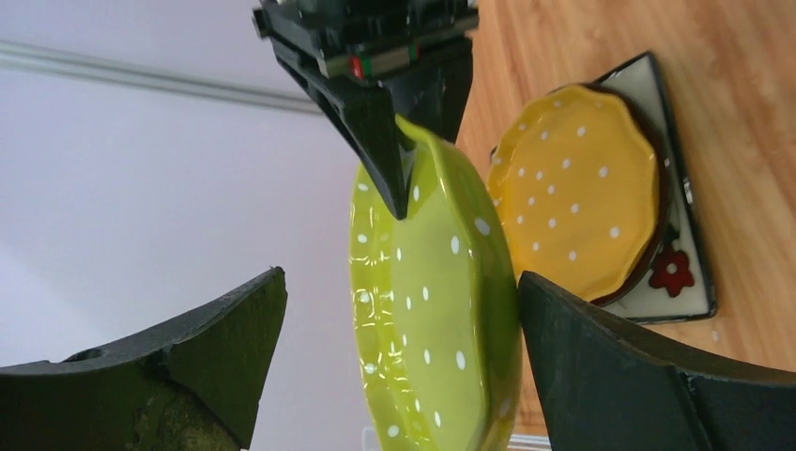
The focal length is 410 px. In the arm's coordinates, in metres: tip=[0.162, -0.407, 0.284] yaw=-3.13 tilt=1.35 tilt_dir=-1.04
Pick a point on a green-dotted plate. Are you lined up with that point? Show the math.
Green-dotted plate: pixel (432, 274)
Where the gripper would land if lowered vertically: (773, 280)
Offset right in the picture ≈ -0.048 m
Offset up in the picture ≈ 0.002 m
Picture right, in the arm's axes = (cos(yaw), sin(yaw)) = (cos(-3.13), sin(-3.13)) = (-1.000, -0.012)
Picture up, in the arm's axes = (-sin(yaw), cos(yaw)) = (0.012, -1.000)
Move = offset right * picture right + offset up * picture up = -0.048 * (-1.000, -0.012) + 0.002 * (0.012, -1.000) = (0.048, -0.001) m
New position = tip + move = (0.162, -0.407) + (0.048, -0.001) = (0.210, -0.408) m
Distance to move = sqrt(0.048^2 + (-0.001)^2) = 0.048 m
Lined up (within 0.02 m)? 0.048 >= 0.02, so no
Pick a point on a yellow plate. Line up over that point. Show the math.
Yellow plate: pixel (573, 173)
Where the gripper would land if lowered vertically: (773, 280)
Offset right in the picture ≈ -0.119 m
Offset up in the picture ≈ 0.093 m
Picture right, in the arm's axes = (cos(yaw), sin(yaw)) = (cos(-3.13), sin(-3.13)) = (-1.000, -0.012)
Picture up, in the arm's axes = (-sin(yaw), cos(yaw)) = (0.012, -1.000)
Move = offset right * picture right + offset up * picture up = -0.119 * (-1.000, -0.012) + 0.093 * (0.012, -1.000) = (0.120, -0.092) m
New position = tip + move = (0.162, -0.407) + (0.120, -0.092) = (0.282, -0.499) m
Distance to move = sqrt(0.120^2 + (-0.092)^2) = 0.151 m
Lined up already (within 0.02 m)? 0.151 >= 0.02, so no
